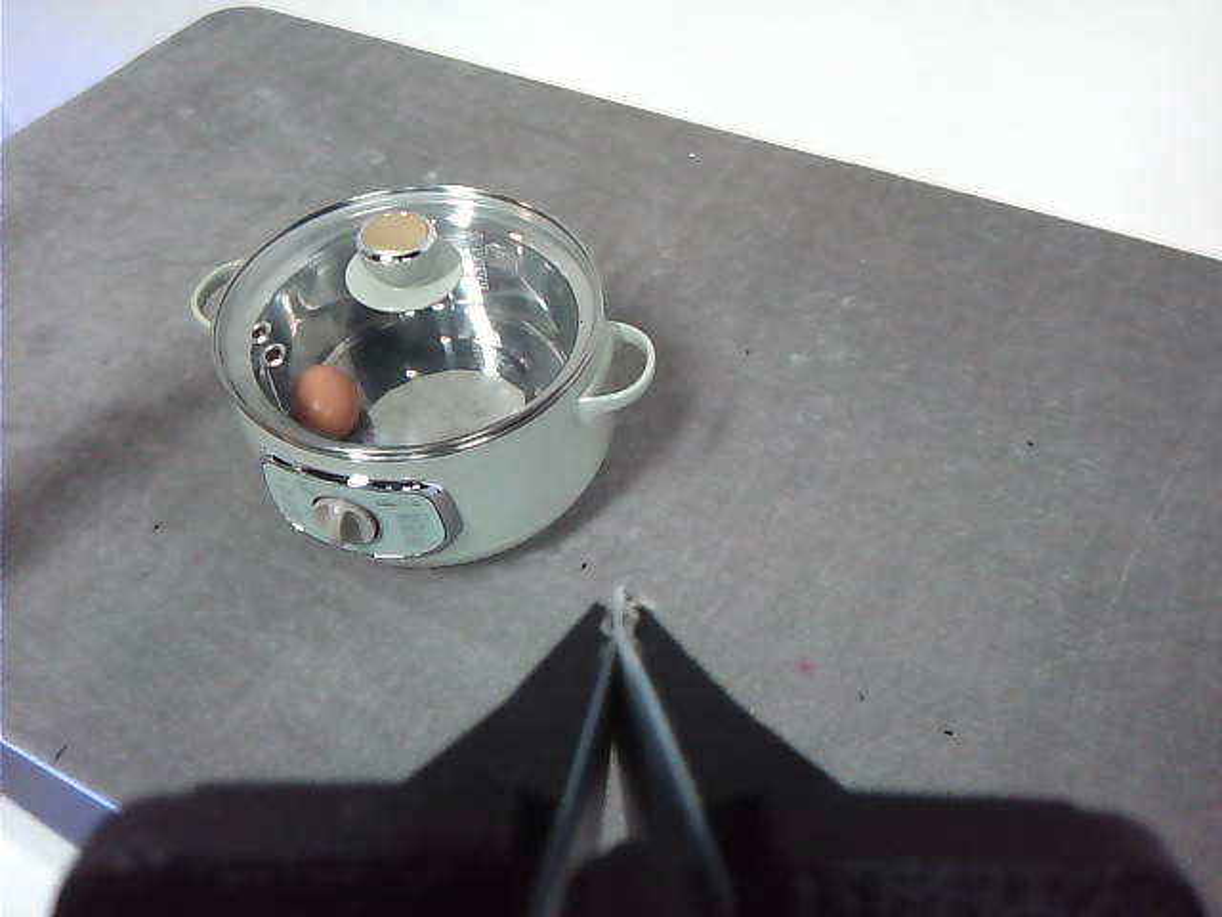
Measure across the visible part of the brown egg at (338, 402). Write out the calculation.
Real span ≈ 4.5 cm
Edge pixels: (297, 398), (361, 405)
Apparent span = √((361 - 297)² + (405 - 398)²) = 64 px
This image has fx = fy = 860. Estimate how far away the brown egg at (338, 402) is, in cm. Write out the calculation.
Distance from the camera = focal length × real span / apparent span = 860 × 4.5 / 64 = 60.5 cm
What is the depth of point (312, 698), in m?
0.52
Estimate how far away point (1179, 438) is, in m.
0.64
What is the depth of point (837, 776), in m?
0.50
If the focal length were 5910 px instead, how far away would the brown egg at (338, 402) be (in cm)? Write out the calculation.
Distance from the camera = focal length × real span / apparent span = 5910 × 4.5 / 64 = 415.5 cm
